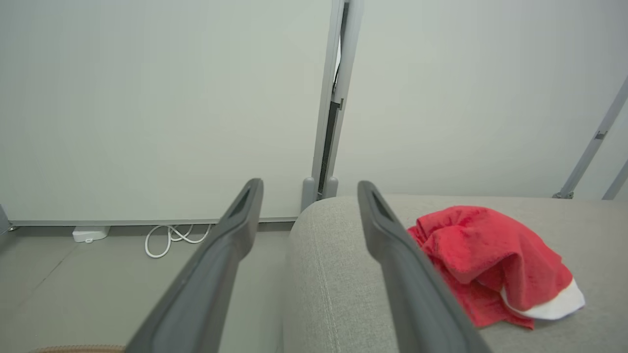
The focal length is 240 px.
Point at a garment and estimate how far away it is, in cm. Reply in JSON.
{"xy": [481, 254], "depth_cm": 22.3}
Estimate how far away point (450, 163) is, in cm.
84.9
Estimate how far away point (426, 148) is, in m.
0.806
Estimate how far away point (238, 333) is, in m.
0.565
